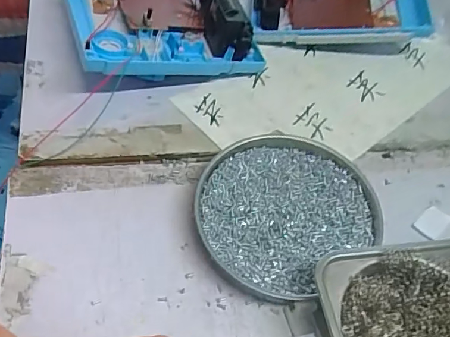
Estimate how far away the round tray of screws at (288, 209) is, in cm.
34.8
